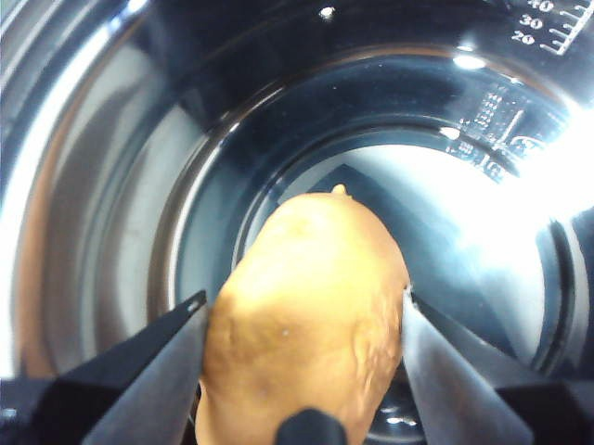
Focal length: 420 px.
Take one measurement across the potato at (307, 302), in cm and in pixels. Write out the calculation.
True size ~ 6.6 cm
Endpoints: (295, 413), (320, 193)
Size in pixels = sqrt((320 - 295)**2 + (413 - 193)**2) = 221 px
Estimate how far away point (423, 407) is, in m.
0.113
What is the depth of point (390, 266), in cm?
12.8
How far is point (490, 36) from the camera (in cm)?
14.8
